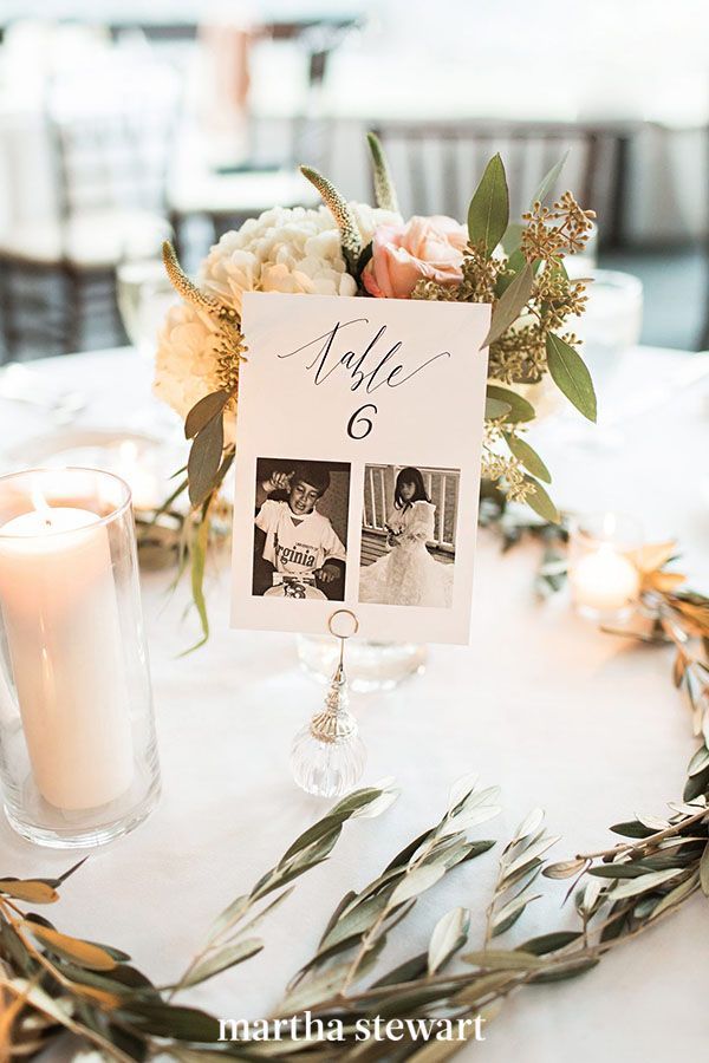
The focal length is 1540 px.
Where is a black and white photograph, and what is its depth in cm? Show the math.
Position in the image: (300, 529)
Edges: (300, 599), (301, 461)
Size in pixels = sqrt((301 - 300)^2 + (599 - 461)^2) = 138 px
True size ≈ 7.3 cm
Distance = focal length * true size / size in pixels = 1540 * 7.3 / 138 = 81.5 cm
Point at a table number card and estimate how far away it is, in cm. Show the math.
Position in the image: (359, 464)
Edges: (359, 632), (364, 299)
Size in pixels = sqrt((364 - 359)^2 + (632 - 299)^2) = 333 px
True size ≈ 17.4 cm
Distance = focal length * true size / size in pixels = 1540 * 17.4 / 333 = 80.5 cm
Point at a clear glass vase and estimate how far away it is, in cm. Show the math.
Position in the image: (362, 662)
Edges: (298, 656), (424, 666)
Size in pixels = sqrt((424 - 298)^2 + (666 - 656)^2) = 126 px
True size ≈ 7.7 cm
Distance = focal length * true size / size in pixels = 1540 * 7.7 / 126 = 94.1 cm
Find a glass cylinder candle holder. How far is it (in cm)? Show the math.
Position in the image: (604, 566)
Edges: (603, 513), (605, 623)
Size in pixels = sqrt((605 - 603)^2 + (623 - 513)^2) = 110 px
True size ≈ 7.2 cm
Distance = focal length * true size / size in pixels = 1540 * 7.2 / 110 = 100.8 cm
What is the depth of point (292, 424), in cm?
80.2
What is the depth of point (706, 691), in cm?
90.2
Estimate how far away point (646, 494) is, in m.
1.169
